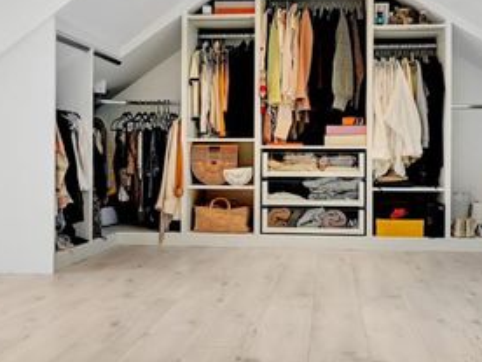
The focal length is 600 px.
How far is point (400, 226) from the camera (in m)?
4.504
